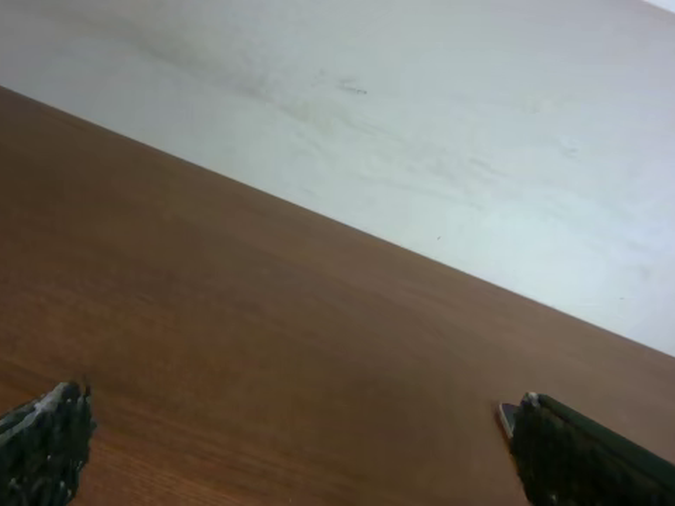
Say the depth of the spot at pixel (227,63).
It's about 0.569 meters away.
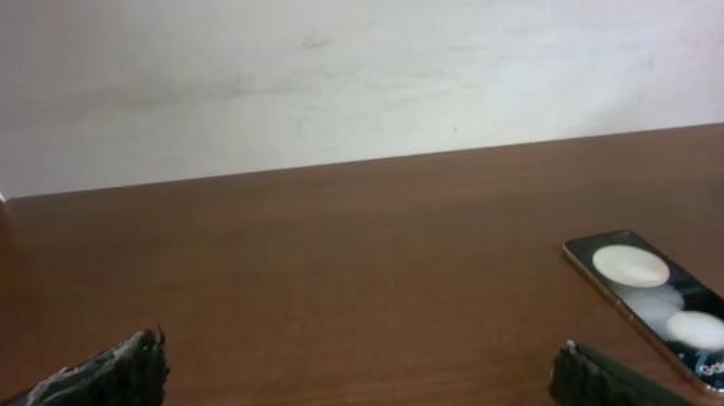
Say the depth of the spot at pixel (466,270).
It's about 0.386 meters away.
